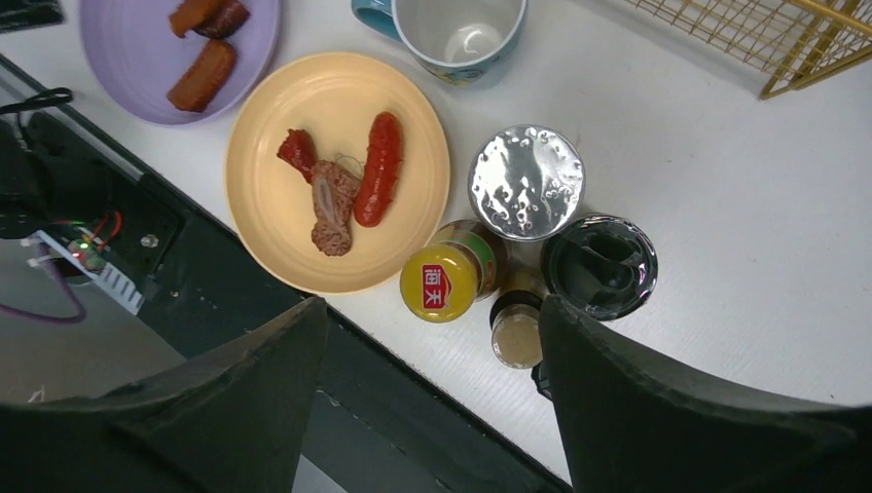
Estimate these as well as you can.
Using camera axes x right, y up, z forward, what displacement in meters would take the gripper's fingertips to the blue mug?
0.019, 0.193, 0.211
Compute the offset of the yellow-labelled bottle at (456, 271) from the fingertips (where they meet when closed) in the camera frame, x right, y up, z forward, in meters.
0.009, 0.009, 0.035
